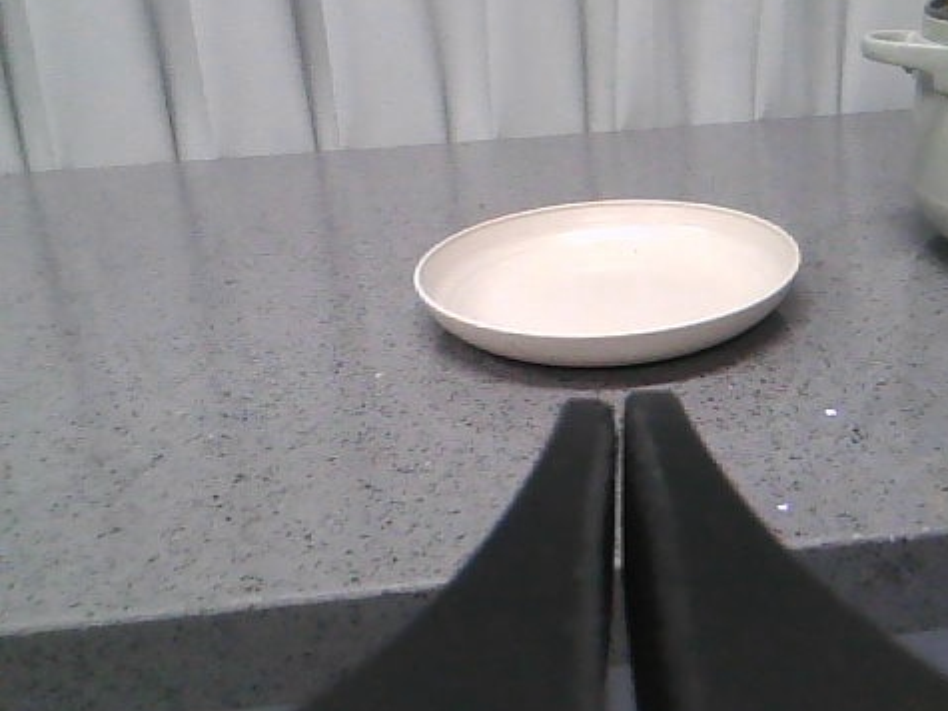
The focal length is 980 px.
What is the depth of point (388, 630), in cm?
31.5
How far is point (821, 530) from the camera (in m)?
0.330
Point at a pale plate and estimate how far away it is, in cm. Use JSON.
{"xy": [617, 280], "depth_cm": 53.9}
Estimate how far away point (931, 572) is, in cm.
32.9
